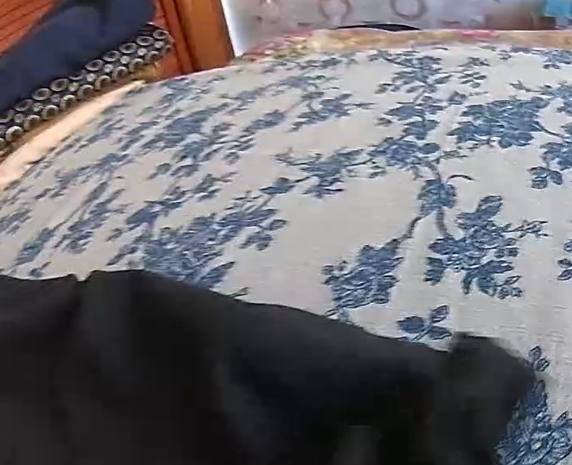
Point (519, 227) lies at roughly 19 cm from the camera.
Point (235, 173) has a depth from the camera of 28 cm.
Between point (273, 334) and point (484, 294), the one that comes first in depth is point (273, 334).
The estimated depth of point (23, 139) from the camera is 42 cm.
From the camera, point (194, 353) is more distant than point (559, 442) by 4 cm.
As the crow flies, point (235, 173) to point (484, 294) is 16 cm.
